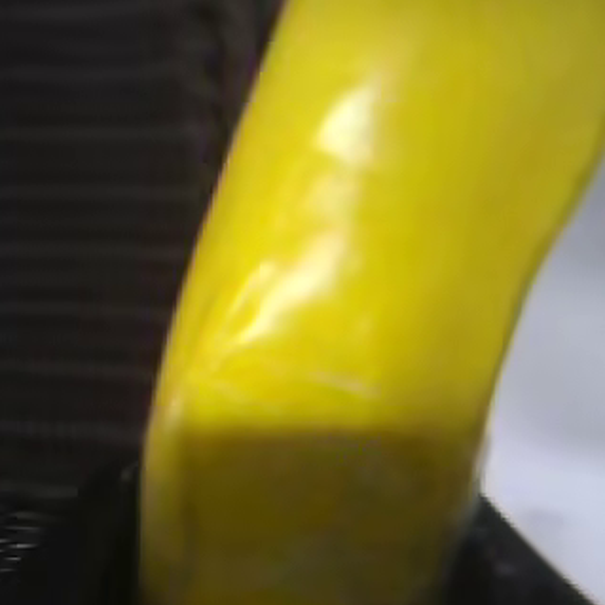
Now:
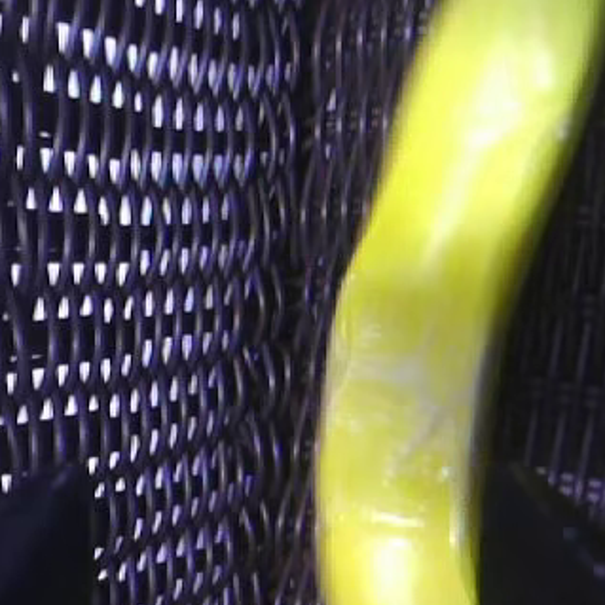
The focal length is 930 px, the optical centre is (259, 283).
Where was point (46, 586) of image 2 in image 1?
on the gripper
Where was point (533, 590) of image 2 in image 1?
on the gripper
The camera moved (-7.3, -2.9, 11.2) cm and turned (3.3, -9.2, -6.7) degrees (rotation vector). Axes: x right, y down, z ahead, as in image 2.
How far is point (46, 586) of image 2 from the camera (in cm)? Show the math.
Same point in image 1: it moves with the camera, so can't triangulate
Estimated depth ≈ 10.8 cm
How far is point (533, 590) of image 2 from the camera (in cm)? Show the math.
Same point in image 1: it moves with the camera, so can't triangulate
Estimated depth ≈ 10.7 cm
